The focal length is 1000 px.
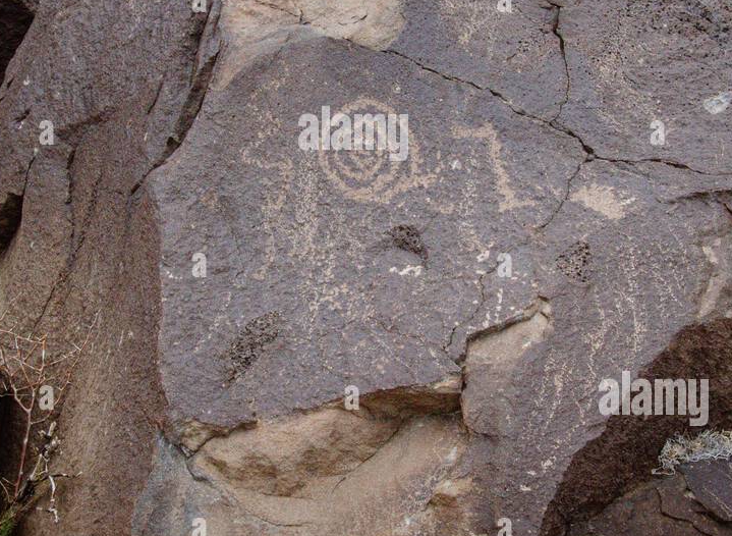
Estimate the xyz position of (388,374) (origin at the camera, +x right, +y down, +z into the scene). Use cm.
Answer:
(8, 37, 358)

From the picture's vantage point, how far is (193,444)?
3.68m

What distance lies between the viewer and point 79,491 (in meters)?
3.96

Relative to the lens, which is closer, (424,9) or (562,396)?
(562,396)

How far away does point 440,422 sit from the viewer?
3.63 meters

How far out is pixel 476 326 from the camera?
3.60 metres

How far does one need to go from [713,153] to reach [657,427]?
106 centimetres

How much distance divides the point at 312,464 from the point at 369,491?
0.22m

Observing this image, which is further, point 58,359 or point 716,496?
point 58,359

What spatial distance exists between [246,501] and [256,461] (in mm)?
145

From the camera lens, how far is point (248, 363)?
12.2 feet

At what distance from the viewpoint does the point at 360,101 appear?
4023 mm

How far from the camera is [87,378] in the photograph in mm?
4189

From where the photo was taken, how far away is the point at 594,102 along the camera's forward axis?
3.98 m

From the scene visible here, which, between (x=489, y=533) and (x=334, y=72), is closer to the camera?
(x=489, y=533)

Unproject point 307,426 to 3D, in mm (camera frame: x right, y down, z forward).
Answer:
(-207, 559, 3608)

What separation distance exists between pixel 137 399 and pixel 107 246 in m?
0.83

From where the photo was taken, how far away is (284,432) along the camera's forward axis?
3.61m

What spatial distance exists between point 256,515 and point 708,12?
106 inches

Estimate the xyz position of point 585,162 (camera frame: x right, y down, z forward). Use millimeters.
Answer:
(849, -408, 3848)

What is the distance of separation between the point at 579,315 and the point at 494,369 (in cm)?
36
